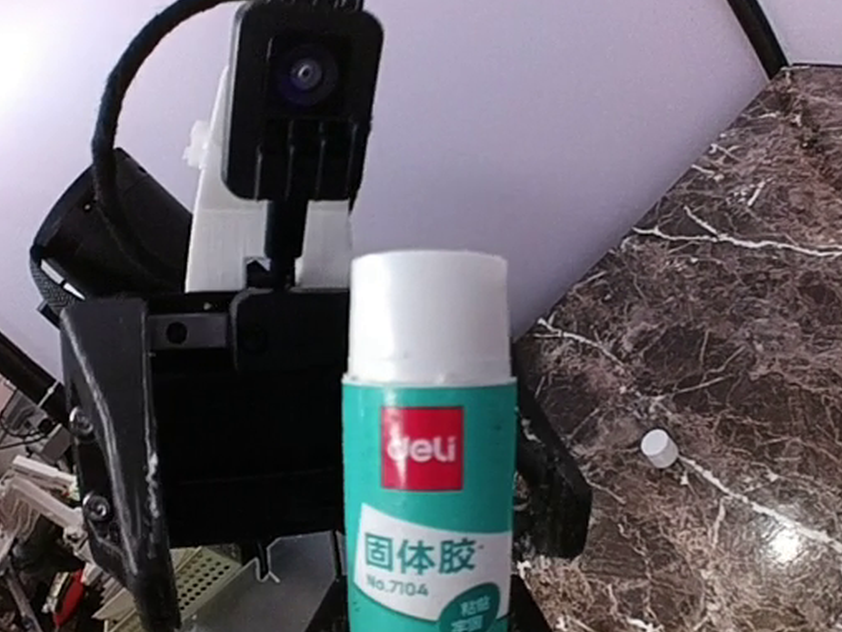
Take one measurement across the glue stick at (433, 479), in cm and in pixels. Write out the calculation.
Real size ≈ 2.2 cm
Opposite edges: (345, 479), (512, 479)
Apparent size = 512 - 345 = 167 px
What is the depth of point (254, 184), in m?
0.14
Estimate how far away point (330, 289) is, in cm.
15.0
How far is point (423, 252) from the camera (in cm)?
7.0
